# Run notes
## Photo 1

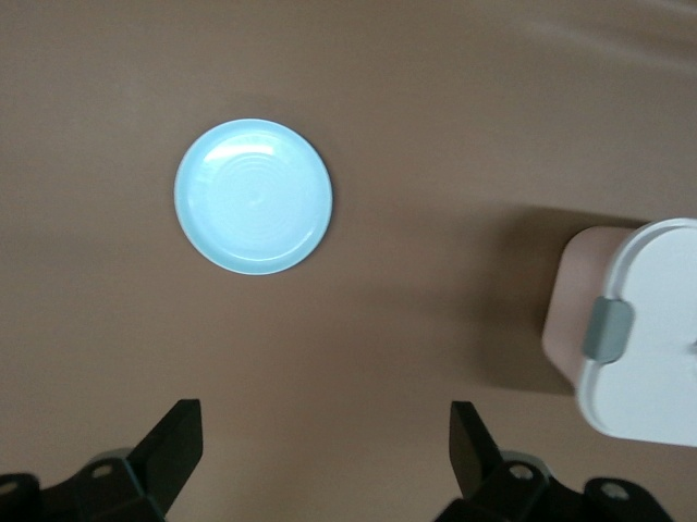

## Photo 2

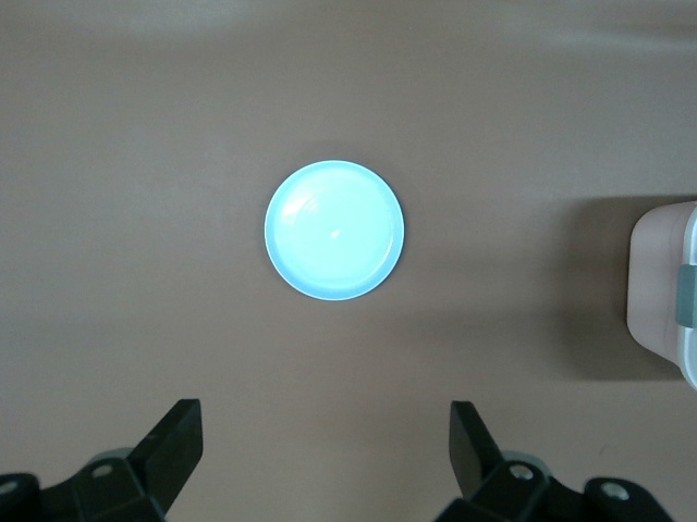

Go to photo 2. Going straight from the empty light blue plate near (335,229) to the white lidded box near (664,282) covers 15.8 inches.
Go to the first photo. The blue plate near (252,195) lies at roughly 20.3 inches from the camera.
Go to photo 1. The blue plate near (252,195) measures 7.4 inches across.
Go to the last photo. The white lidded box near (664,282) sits 19.1 inches from the camera.
